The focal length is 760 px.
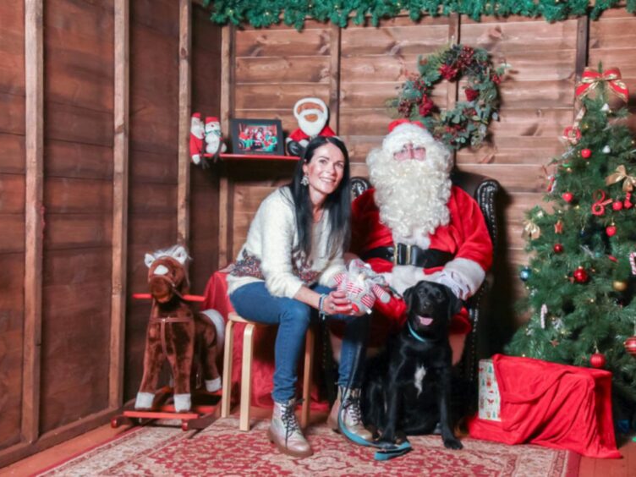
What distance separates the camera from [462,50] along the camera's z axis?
424 centimetres

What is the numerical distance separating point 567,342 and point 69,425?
2.26 m

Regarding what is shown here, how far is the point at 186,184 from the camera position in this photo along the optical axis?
4169 mm

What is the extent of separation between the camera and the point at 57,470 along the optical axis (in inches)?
111

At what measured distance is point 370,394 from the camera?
10.9 ft

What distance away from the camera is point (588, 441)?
3.15 meters

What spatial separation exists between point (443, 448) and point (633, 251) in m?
1.25

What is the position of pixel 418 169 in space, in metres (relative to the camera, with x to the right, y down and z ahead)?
(0.50, -0.34, 3.80)

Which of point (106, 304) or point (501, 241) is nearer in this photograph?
point (106, 304)

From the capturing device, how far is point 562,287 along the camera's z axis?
139 inches

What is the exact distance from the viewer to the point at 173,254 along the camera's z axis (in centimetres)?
346

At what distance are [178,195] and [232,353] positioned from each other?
1.06 m

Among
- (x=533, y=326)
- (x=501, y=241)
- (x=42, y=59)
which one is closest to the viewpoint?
(x=42, y=59)

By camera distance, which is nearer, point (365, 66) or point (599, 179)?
point (599, 179)

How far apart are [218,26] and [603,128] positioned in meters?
2.36

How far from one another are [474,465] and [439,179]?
1.44 meters

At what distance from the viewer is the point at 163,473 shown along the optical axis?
281 cm

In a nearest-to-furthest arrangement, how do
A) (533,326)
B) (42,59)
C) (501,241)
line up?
(42,59) < (533,326) < (501,241)

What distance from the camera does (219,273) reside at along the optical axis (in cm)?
400

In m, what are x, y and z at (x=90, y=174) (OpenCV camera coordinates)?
(-1.00, -0.28, 3.39)

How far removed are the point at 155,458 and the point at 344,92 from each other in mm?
2487

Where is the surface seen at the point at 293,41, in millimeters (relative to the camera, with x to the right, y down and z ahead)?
(-146, -1194, 4644)

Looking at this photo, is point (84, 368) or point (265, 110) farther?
point (265, 110)
